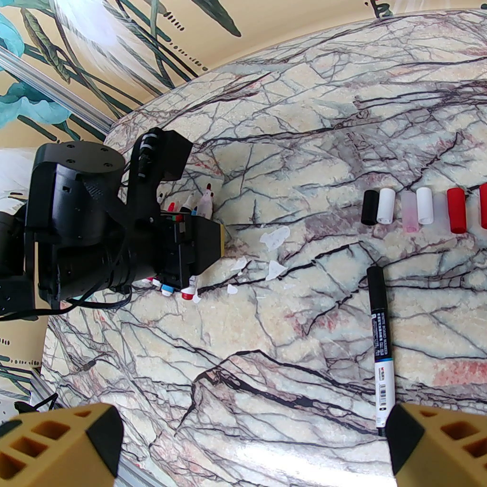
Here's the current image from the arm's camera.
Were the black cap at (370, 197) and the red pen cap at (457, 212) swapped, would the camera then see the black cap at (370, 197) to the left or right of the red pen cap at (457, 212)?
right

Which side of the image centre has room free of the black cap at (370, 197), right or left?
left

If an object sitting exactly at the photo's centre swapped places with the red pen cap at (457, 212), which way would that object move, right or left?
right

